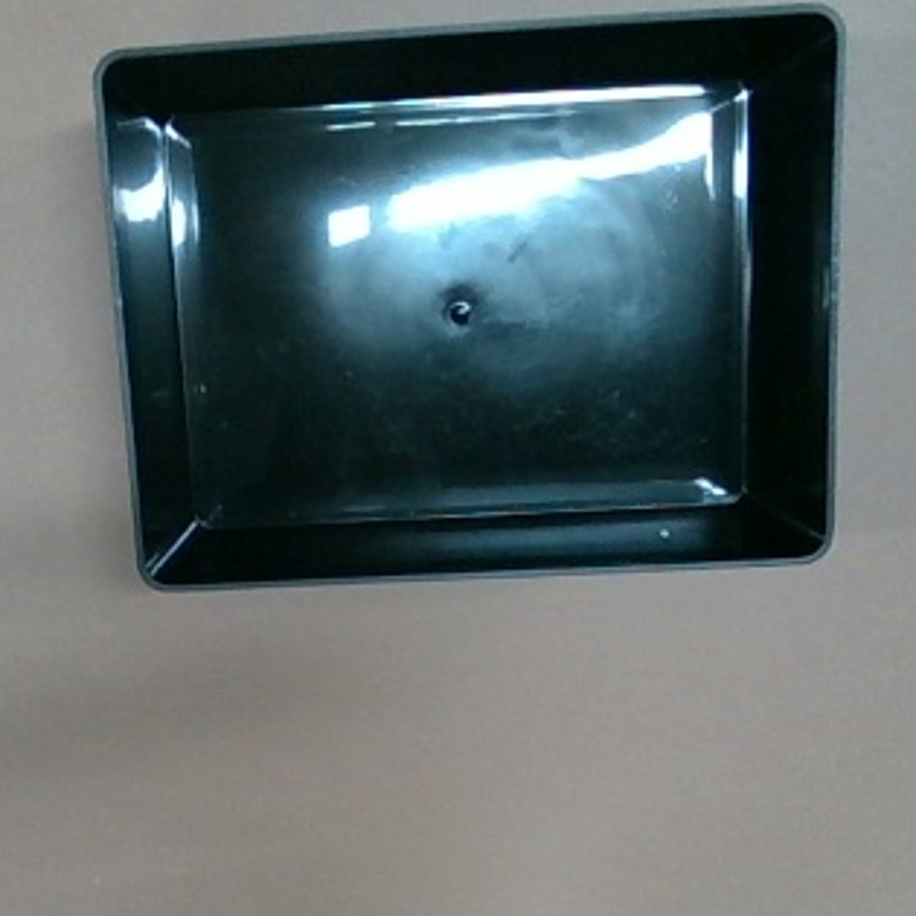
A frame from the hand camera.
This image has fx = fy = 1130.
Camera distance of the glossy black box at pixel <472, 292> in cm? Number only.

59.5

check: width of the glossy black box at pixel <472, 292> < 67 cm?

Yes.

